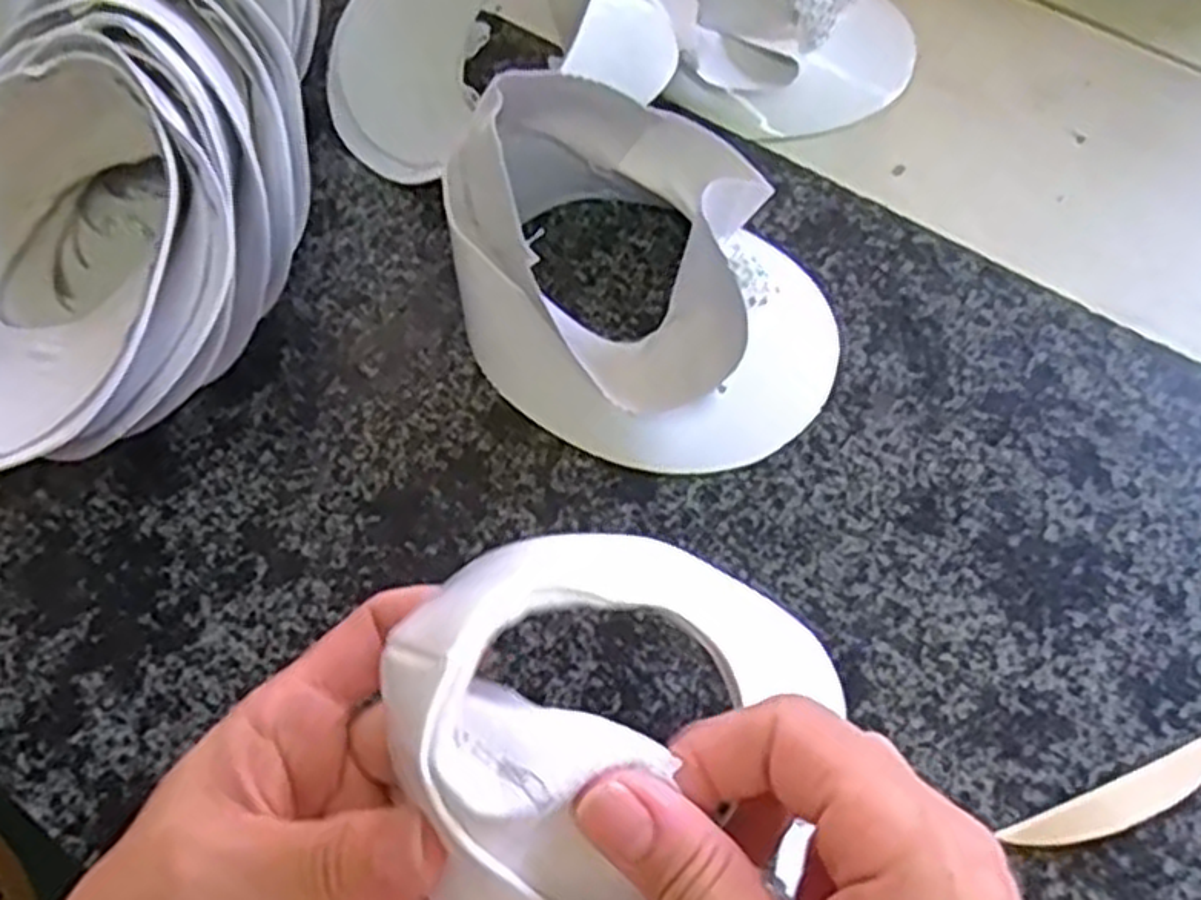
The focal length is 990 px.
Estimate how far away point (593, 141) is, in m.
0.323
